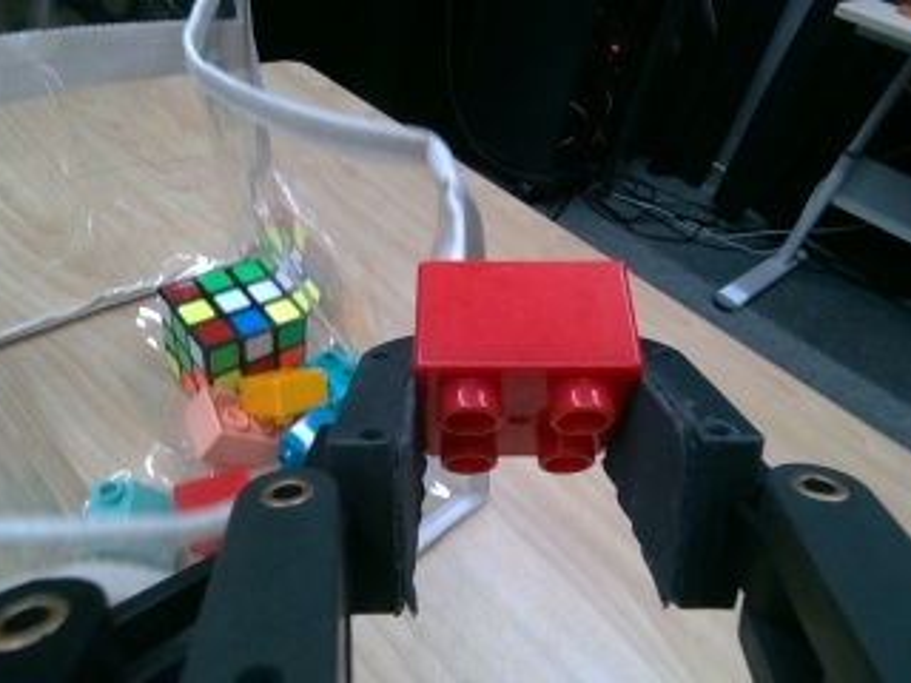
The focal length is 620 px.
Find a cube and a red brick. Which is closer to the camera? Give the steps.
Cube: pixel (232, 314), depth ≈ 31.2 cm
Red brick: pixel (525, 345), depth ≈ 8.2 cm
Comparison: 8.2 < 31.2
Answer: red brick
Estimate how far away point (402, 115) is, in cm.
183.8
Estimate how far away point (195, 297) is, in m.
0.32
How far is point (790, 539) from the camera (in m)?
0.06
